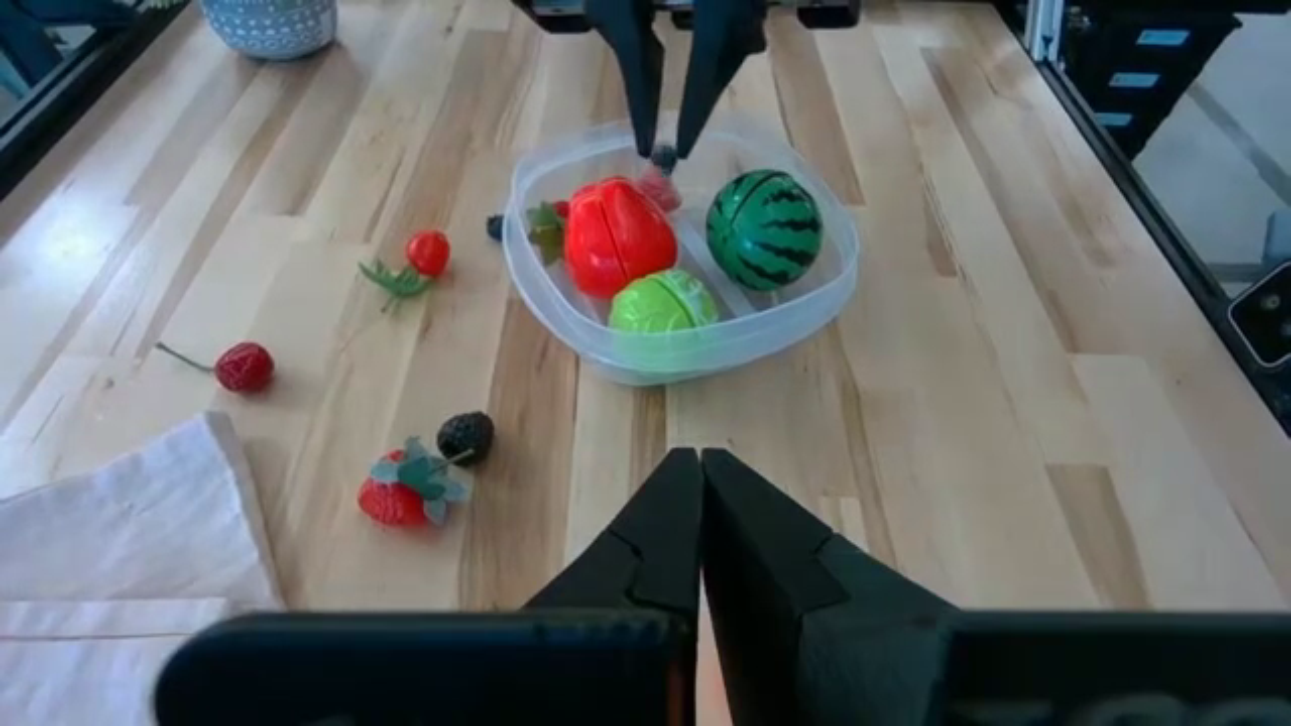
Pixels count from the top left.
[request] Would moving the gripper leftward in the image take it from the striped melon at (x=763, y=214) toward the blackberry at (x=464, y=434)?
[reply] Yes.
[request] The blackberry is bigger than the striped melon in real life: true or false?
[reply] False.
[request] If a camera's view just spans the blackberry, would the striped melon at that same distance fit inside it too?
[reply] No.
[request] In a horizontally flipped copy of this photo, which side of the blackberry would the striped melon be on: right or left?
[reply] Left.
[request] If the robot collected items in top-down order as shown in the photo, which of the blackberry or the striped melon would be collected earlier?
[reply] The striped melon.
